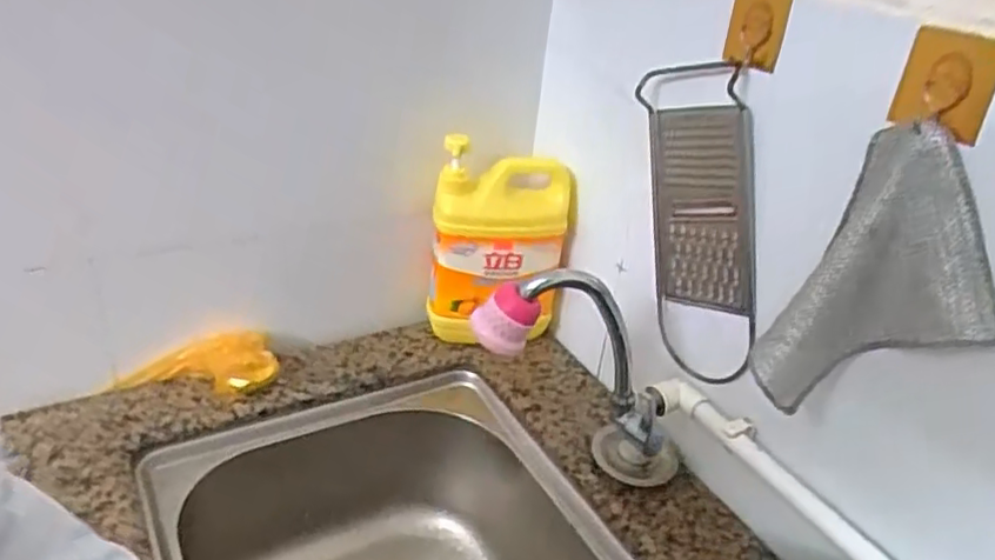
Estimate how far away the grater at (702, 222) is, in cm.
67.5
